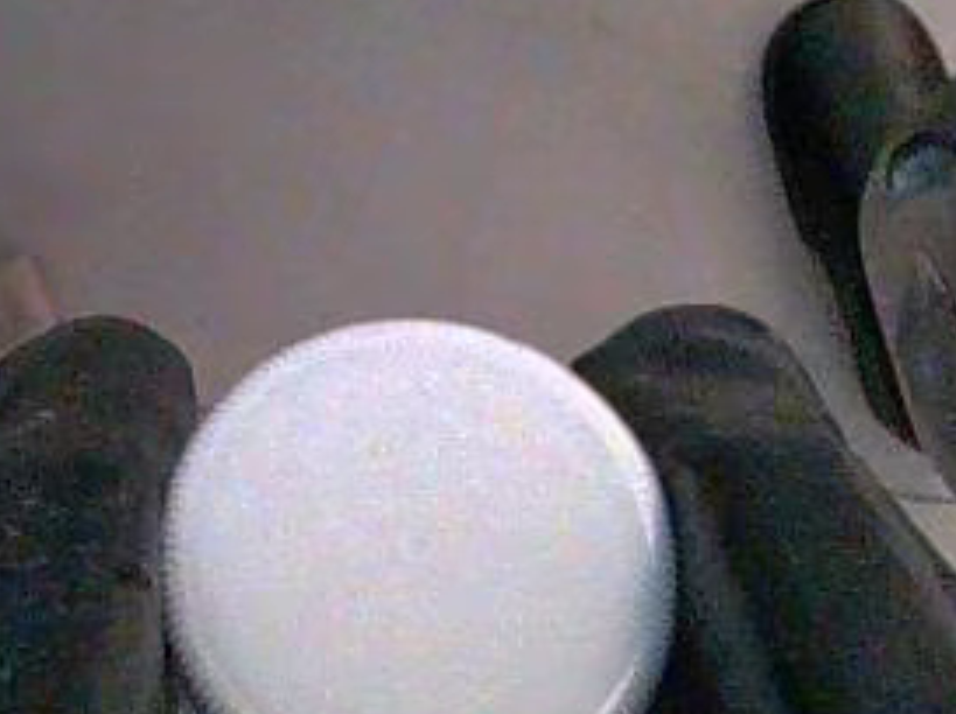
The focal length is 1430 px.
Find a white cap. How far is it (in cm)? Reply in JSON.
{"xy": [421, 554], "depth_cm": 7.5}
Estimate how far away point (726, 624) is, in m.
0.069
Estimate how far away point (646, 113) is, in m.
0.648
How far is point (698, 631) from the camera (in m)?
0.071
